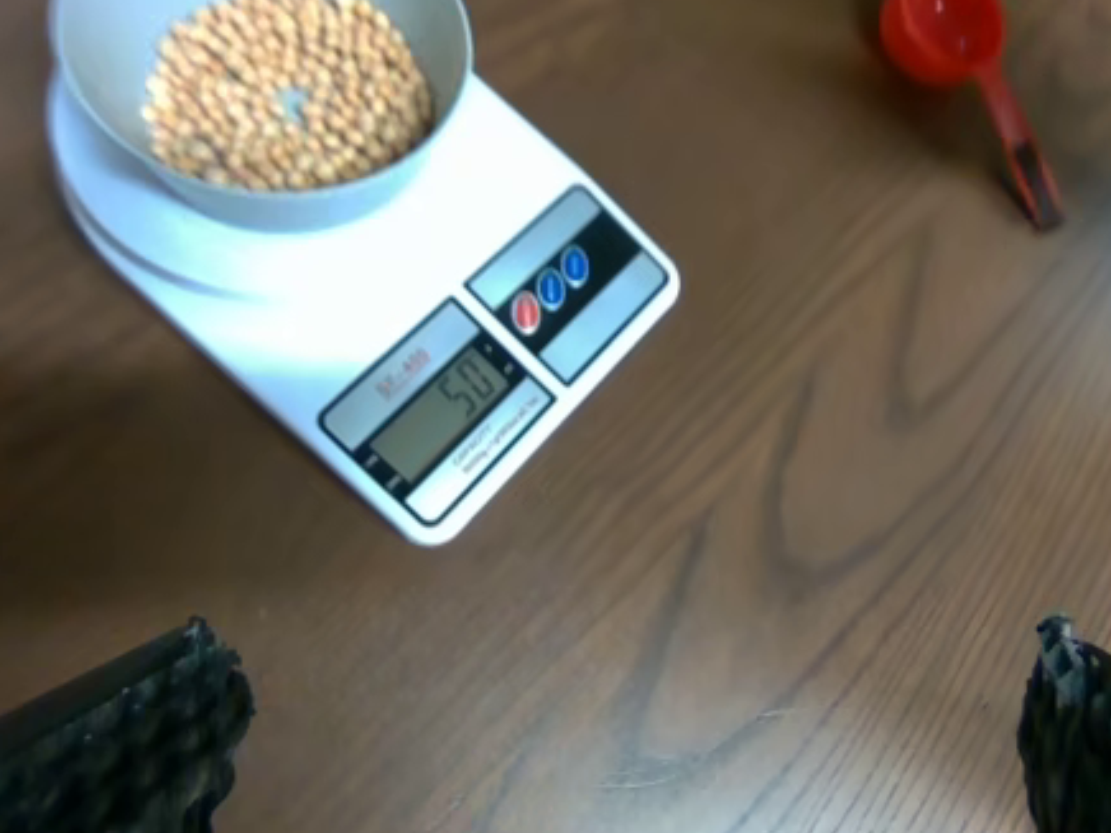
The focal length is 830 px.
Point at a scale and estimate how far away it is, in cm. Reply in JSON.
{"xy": [421, 327], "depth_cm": 30.0}
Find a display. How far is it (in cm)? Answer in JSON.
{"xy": [457, 401], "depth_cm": 29.9}
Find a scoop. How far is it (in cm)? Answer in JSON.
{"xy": [944, 8], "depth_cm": 43.1}
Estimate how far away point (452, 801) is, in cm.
27.4
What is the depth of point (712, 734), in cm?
30.5
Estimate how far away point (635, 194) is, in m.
0.370
